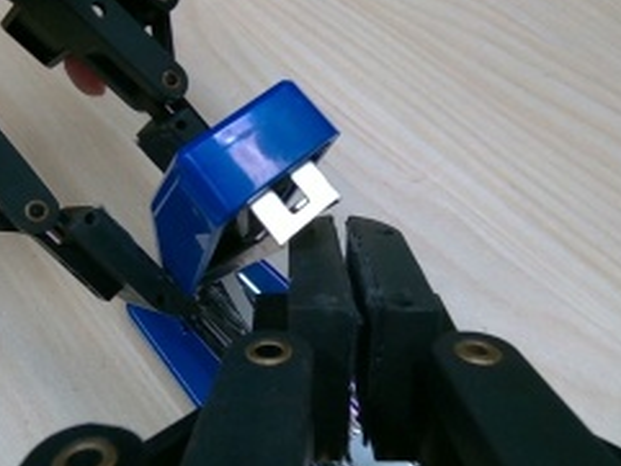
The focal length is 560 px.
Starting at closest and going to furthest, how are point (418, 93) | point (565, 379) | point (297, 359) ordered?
1. point (297, 359)
2. point (565, 379)
3. point (418, 93)

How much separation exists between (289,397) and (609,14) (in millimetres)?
294

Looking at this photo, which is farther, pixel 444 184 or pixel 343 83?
pixel 343 83

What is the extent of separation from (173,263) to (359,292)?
7.0 centimetres

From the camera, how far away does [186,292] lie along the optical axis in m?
0.145

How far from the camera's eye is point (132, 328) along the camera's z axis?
0.662 feet

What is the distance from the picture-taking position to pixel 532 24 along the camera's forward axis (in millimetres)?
276

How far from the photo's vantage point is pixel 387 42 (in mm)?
269

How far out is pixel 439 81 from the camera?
0.258 m

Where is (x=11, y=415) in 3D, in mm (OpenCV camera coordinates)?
(-102, 62, 187)

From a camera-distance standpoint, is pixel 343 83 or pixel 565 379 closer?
pixel 565 379

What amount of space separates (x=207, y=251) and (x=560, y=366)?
150 millimetres

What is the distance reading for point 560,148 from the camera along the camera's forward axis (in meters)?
0.243

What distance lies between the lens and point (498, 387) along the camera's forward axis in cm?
6.5

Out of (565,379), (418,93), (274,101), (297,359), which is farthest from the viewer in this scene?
(418,93)

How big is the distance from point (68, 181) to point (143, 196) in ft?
0.109

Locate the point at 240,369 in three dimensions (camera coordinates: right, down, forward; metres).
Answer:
(-0.008, 0.016, 0.068)

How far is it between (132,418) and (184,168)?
0.127 meters

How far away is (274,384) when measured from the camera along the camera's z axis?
6.5 cm

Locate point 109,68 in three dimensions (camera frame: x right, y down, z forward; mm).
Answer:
(-55, -45, 150)

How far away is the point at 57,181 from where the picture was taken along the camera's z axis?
0.229m

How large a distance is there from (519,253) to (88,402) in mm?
167

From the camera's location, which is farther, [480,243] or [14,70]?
[14,70]
